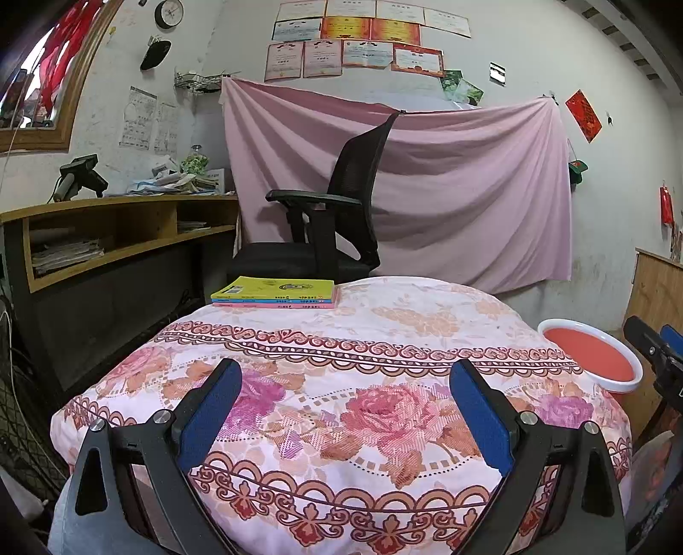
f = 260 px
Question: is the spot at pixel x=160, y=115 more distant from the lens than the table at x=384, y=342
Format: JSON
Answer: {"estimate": true}

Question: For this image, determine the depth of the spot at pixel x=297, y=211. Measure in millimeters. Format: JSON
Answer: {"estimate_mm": 1096}

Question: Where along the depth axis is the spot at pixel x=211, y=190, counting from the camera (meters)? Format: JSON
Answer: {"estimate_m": 1.022}

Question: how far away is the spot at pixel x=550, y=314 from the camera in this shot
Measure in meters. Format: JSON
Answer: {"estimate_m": 1.296}

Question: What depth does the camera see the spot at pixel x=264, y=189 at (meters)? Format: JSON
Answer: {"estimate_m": 1.101}

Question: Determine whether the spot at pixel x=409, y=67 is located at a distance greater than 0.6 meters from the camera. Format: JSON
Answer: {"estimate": true}

